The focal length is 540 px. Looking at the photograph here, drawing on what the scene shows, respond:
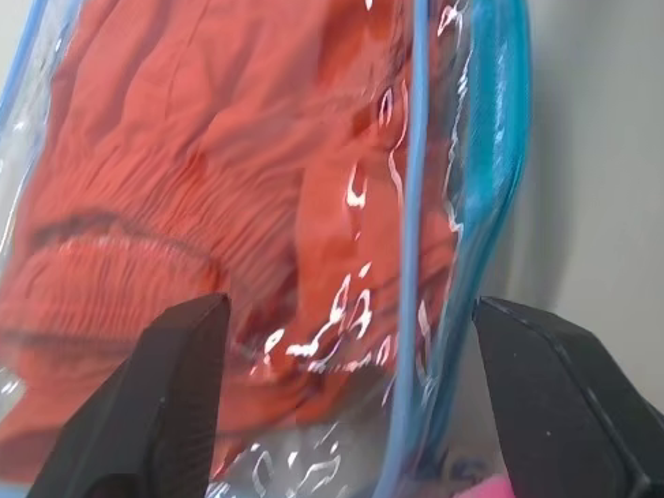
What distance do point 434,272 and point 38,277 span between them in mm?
103

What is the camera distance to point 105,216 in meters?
0.142

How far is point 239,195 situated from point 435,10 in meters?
0.068

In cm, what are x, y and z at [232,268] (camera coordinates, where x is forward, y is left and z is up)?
(13.2, 2.4, -0.5)

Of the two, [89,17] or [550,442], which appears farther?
[89,17]

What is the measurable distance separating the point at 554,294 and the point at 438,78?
6.7 centimetres

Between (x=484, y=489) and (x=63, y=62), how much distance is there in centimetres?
17.0

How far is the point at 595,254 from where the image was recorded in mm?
150

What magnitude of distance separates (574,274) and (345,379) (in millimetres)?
73

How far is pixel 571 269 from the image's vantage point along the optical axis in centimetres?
15.1

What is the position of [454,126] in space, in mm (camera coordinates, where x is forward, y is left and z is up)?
(128, -28, 28)

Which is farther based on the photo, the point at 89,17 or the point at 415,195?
the point at 89,17

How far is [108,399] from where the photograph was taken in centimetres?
6.5

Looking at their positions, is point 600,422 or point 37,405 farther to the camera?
point 37,405

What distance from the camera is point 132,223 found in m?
0.140

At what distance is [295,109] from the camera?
0.145m

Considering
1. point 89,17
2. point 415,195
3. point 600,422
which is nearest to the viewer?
point 600,422

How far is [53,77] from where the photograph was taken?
0.553ft

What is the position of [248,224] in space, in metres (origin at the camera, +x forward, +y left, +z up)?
(0.135, 0.021, 0.006)

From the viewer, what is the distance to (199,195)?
0.457ft

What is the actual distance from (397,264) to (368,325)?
0.015 meters

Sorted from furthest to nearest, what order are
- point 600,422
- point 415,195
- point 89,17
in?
point 89,17 > point 415,195 > point 600,422

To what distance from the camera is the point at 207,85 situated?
0.494ft
